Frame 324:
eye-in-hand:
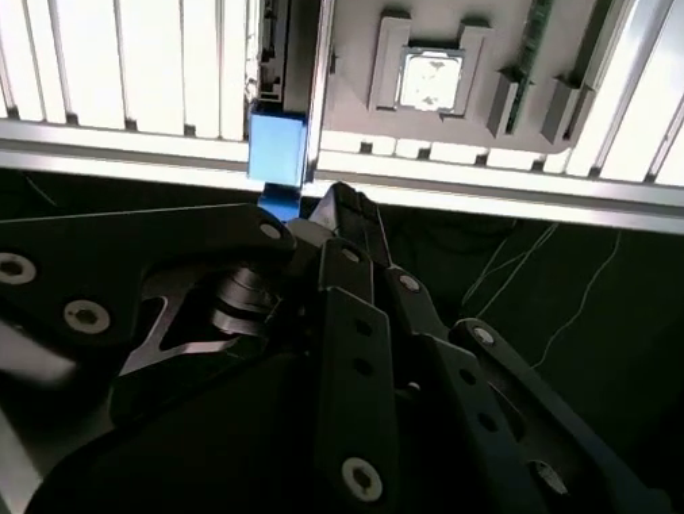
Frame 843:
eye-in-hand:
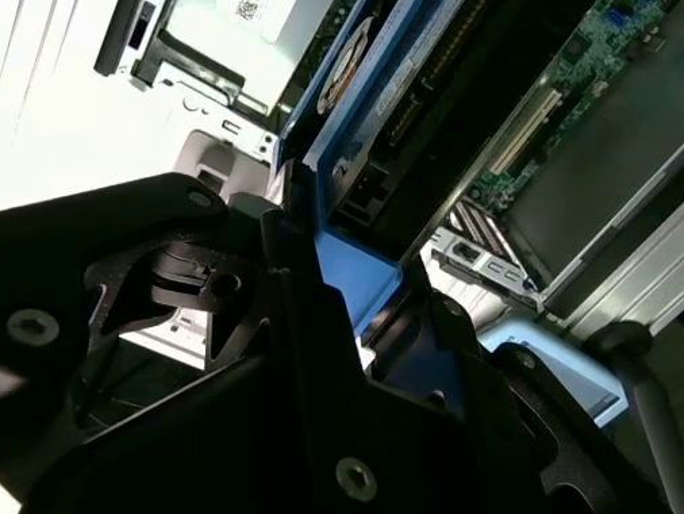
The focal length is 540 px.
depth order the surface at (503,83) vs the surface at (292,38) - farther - the surface at (292,38)
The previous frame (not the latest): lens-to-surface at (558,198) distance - 39.0 centimetres
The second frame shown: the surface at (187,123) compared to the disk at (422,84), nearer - the disk at (422,84)
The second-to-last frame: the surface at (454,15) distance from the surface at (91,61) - 22.5 centimetres
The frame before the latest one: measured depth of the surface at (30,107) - 34.3 centimetres
